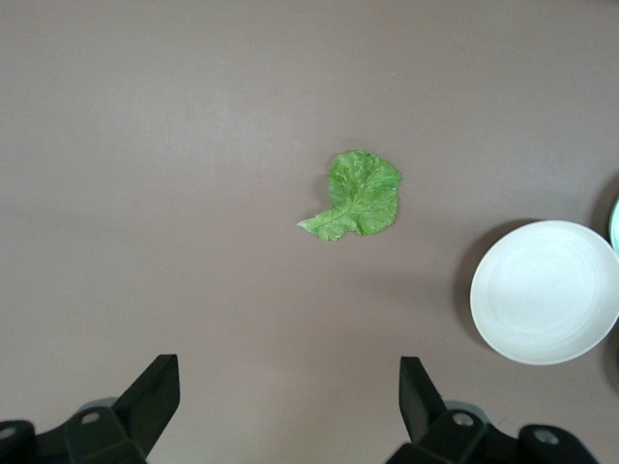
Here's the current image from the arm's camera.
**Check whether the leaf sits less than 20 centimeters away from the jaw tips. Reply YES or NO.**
NO.

